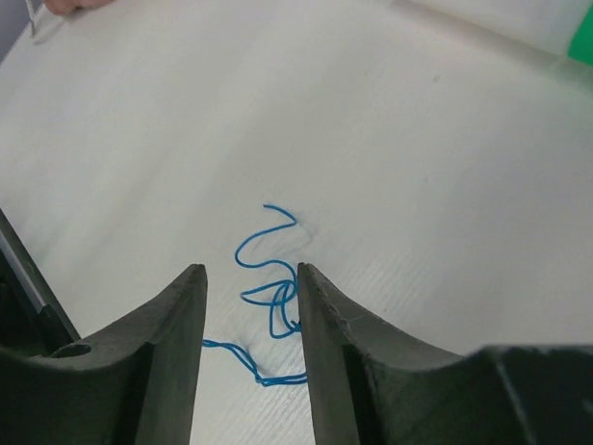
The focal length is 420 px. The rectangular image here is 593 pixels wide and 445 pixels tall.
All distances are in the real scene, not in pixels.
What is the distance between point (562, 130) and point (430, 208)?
71 millimetres

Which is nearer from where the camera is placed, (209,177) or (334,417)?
(334,417)

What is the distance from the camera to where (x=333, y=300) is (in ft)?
0.35

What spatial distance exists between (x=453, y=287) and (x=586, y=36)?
4.86 inches

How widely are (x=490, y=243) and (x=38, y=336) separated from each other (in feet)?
1.04

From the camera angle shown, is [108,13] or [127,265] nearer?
[127,265]

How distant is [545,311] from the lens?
196mm

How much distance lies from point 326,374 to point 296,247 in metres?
0.17

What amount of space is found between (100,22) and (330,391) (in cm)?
45.8

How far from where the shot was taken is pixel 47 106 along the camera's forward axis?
0.40 meters

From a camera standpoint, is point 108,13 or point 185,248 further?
point 108,13

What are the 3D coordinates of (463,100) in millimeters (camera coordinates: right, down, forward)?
(91, -67, 240)

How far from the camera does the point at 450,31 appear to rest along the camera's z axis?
0.837ft

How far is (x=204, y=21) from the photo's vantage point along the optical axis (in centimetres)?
34.5

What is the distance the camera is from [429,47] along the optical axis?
0.844 ft

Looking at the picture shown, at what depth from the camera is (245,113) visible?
29.8 centimetres

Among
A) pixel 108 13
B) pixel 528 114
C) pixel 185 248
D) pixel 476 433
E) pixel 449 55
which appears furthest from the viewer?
pixel 108 13

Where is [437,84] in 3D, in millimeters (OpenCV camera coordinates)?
(80, -80, 248)

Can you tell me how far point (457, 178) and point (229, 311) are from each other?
151mm

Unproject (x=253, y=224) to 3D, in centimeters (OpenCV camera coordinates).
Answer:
(-2.8, 0.2, 26.7)

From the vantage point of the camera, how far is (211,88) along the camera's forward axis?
1.047 feet

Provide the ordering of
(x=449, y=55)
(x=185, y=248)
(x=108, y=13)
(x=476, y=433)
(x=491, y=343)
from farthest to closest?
1. (x=108, y=13)
2. (x=185, y=248)
3. (x=449, y=55)
4. (x=491, y=343)
5. (x=476, y=433)

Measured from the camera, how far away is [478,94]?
238 mm
